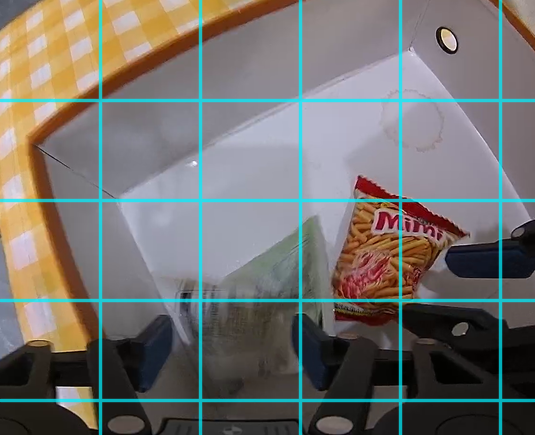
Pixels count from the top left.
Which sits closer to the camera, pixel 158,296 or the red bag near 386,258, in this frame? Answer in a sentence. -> In the comparison between pixel 158,296 and the red bag near 386,258, the closer to the camera is the red bag near 386,258.
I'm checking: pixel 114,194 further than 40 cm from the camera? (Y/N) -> N
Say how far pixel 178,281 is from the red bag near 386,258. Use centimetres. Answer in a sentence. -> A straight line from pixel 178,281 to the red bag near 386,258 would be 14.2 cm long.
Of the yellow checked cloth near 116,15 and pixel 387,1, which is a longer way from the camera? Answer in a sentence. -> Of the two, the yellow checked cloth near 116,15 and pixel 387,1, the farther is the yellow checked cloth near 116,15.
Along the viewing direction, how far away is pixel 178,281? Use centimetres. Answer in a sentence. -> The photo places pixel 178,281 at a depth of 24.3 cm.
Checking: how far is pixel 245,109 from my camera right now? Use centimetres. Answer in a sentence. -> In this image, the depth of pixel 245,109 is roughly 24.7 cm.
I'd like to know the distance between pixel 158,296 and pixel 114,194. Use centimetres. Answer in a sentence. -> The direct distance between pixel 158,296 and pixel 114,194 works out to 8.5 cm.
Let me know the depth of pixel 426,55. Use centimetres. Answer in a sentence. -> Measured from the camera, pixel 426,55 is 26.3 cm away.
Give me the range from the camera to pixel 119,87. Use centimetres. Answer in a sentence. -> The estimated depth of pixel 119,87 from the camera is 16.4 cm.
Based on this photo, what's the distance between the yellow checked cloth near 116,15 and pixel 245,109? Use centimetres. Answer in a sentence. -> The actual distance between the yellow checked cloth near 116,15 and pixel 245,109 is close to 21.8 cm.
